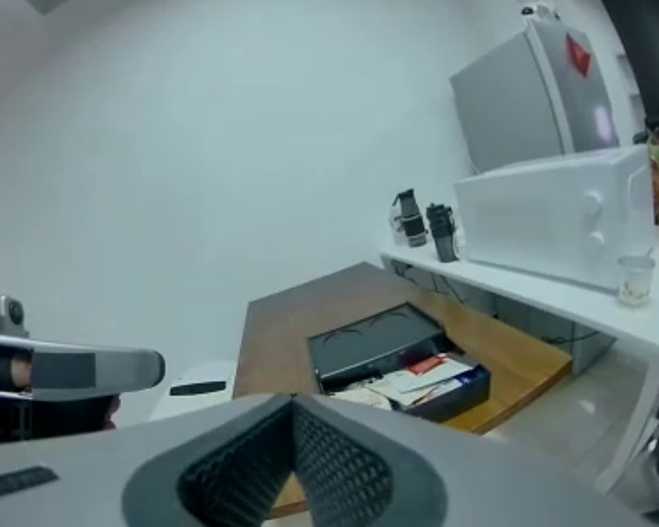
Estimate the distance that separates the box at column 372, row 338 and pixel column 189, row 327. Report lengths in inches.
39.0 inches
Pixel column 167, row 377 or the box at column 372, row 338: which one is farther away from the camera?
Pixel column 167, row 377
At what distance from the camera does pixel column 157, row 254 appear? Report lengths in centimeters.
105.8 centimeters
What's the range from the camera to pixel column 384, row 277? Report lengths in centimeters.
101.2 centimeters
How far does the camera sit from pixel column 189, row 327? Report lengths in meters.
1.141 meters
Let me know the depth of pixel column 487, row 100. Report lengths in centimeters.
101.3 centimeters
